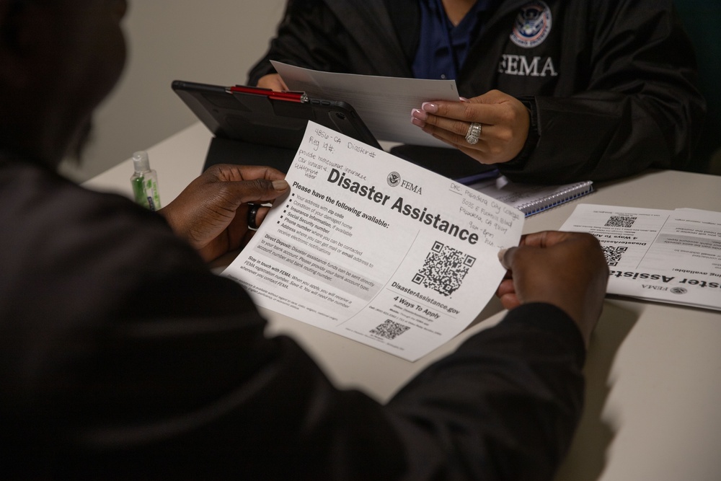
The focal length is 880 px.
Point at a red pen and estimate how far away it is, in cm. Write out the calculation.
Pixel: (270, 93)
Edges: (226, 89), (307, 98)
Size in pixels = √((307 - 226)² + (98 - 89)²) = 81 px
Physical size ≈ 11.0 cm
Depth = focal length · physical size / size in pixels = 880 · 11.0 / 81 = 119.5 cm
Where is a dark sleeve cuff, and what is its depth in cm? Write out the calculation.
Pixel: (548, 325)
Edges: (512, 309), (585, 345)
Size in pixels = √((585 - 512)² + (345 - 309)²) = 81 px
Physical size ≈ 8.1 cm
Depth = focal length · physical size / size in pixels = 880 · 8.1 / 81 = 88.0 cm
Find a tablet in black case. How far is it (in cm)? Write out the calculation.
Pixel: (264, 123)
Edges: (176, 93), (375, 138)
Size in pixels = √((375 - 176)² + (138 - 93)²) = 204 px
Physical size ≈ 30.0 cm
Depth = focal length · physical size / size in pixels = 880 · 30.0 / 204 = 129.4 cm
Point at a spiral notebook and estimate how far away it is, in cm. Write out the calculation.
Pixel: (532, 194)
Edges: (469, 185), (593, 191)
Size in pixels = √((593 - 469)² + (191 - 185)²) = 124 px
Physical size ≈ 17.9 cm
Depth = focal length · physical size / size in pixels = 880 · 17.9 / 124 = 127.0 cm
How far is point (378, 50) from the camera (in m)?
1.499
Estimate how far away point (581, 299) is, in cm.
92.9
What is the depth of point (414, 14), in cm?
150.9
